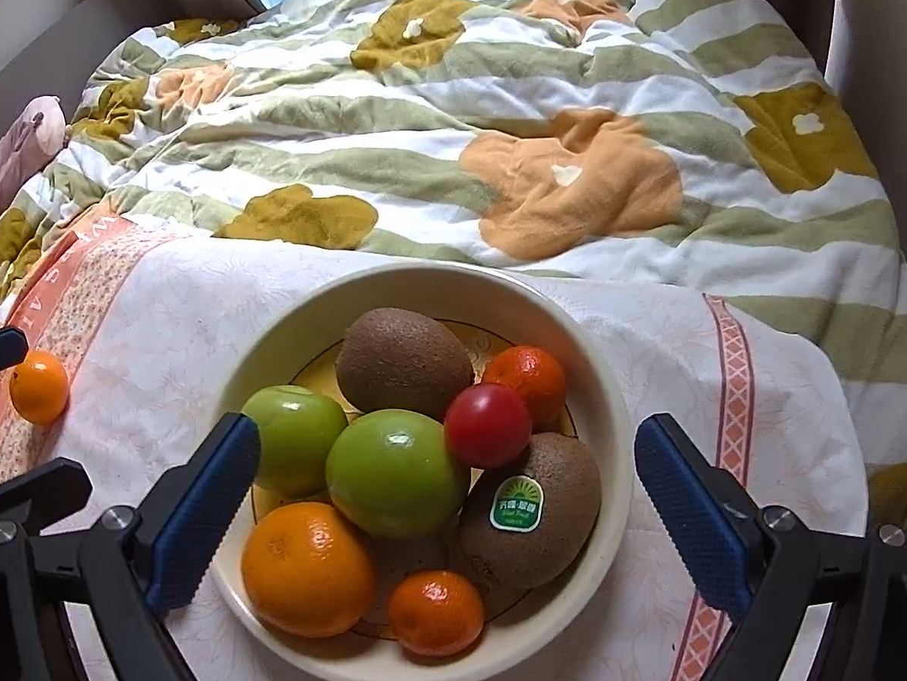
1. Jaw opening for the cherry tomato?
3.1 cm
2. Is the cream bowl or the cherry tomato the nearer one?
The cherry tomato
